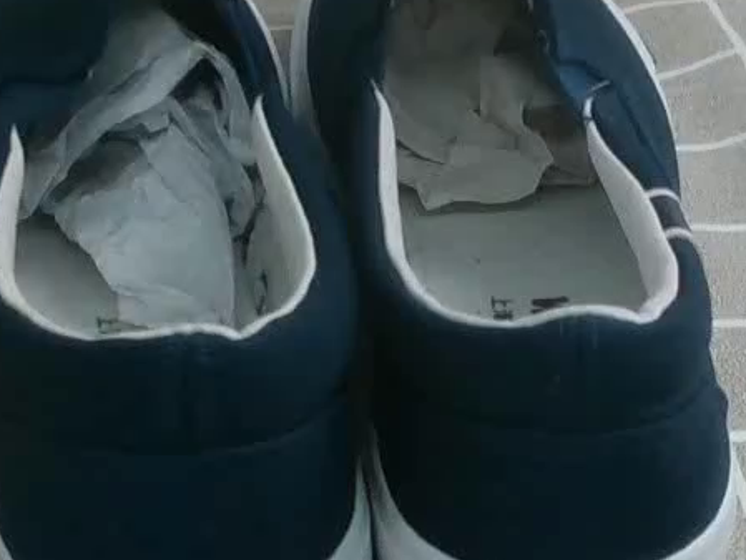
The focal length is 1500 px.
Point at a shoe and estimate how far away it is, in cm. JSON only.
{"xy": [476, 92], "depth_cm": 34.8}
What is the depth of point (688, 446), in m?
0.260
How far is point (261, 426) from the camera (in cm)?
24.5
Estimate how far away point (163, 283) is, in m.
0.316
